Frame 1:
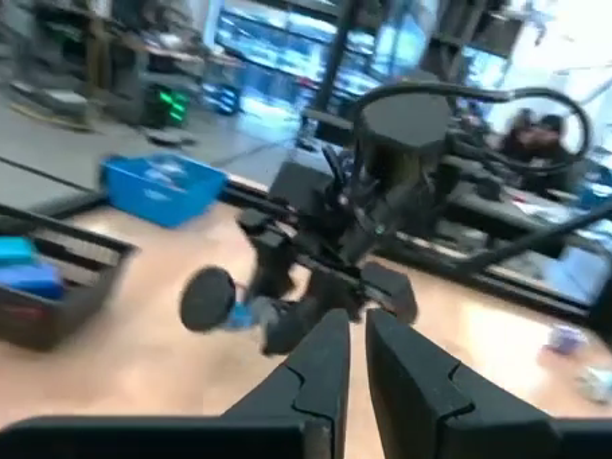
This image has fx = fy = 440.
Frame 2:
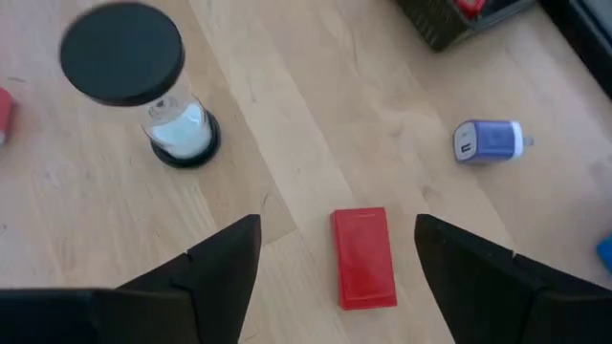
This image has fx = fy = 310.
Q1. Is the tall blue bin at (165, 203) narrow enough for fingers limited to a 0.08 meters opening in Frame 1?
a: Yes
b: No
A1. b

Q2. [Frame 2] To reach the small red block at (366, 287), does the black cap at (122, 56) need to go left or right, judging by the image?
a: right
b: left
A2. a

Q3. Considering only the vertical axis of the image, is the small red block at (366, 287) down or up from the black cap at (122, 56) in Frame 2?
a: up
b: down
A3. b

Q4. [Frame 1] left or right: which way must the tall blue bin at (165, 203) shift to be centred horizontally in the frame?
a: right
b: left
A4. a

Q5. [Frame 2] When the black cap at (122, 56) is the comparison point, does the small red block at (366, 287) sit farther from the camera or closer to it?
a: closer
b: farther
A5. b

